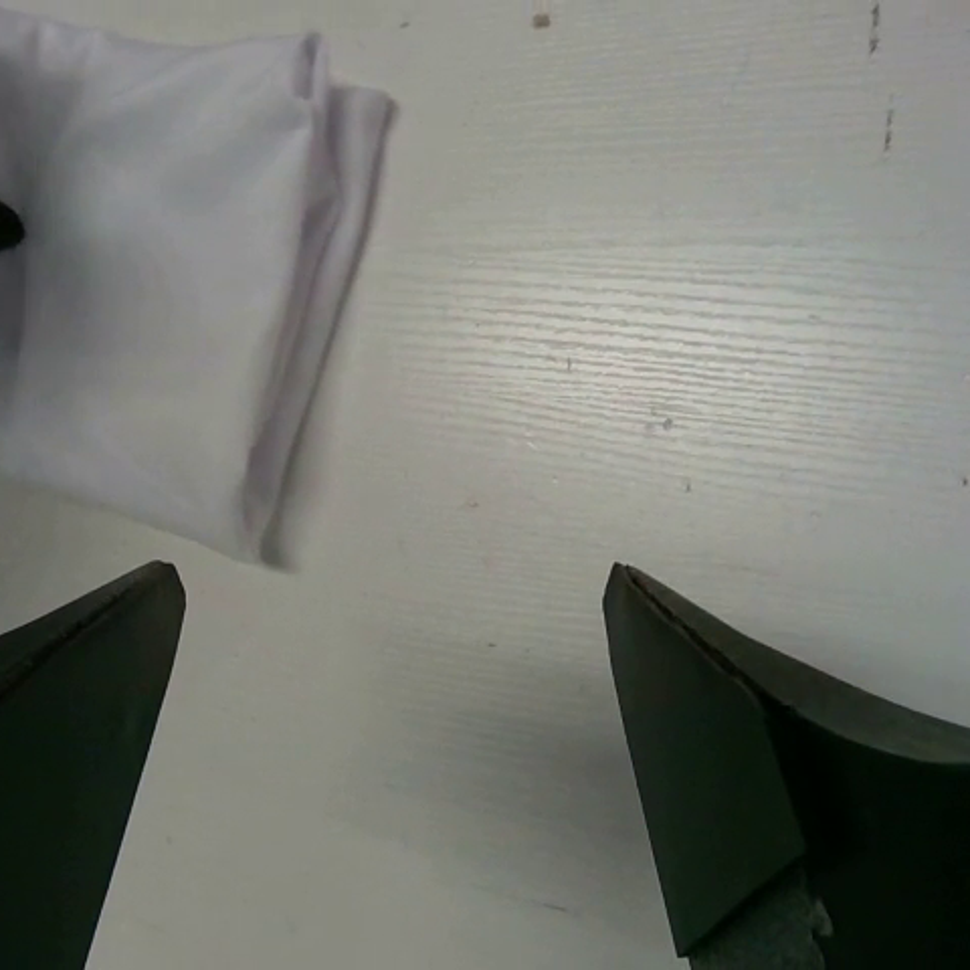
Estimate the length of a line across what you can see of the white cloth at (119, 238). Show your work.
True size ≈ 20.7 cm
Endpoints: (68, 495), (159, 45)
Size in the image = sqrt((159 - 68)^2 + (495 - 45)^2) = 459 px
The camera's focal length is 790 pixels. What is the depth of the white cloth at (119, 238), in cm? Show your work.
Depth = focal length * true size / size in the image = 790 * 20.7 / 459 = 35.6 cm
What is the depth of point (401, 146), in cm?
30.9
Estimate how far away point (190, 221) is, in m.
0.344
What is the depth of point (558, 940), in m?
0.284
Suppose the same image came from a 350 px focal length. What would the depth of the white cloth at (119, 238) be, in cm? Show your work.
Depth = focal length * true size / size in the image = 350 * 20.7 / 459 = 15.8 cm
